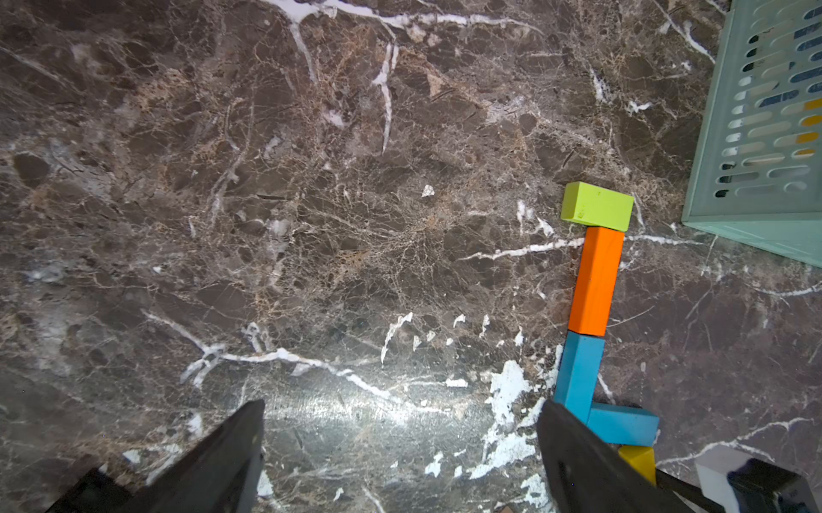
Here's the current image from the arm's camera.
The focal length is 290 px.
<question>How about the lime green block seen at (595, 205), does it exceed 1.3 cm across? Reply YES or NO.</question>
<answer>YES</answer>
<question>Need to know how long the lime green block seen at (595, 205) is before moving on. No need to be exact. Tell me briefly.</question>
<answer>That's around 6 cm.</answer>
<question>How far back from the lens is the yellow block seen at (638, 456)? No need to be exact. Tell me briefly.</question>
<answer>About 28 cm.</answer>
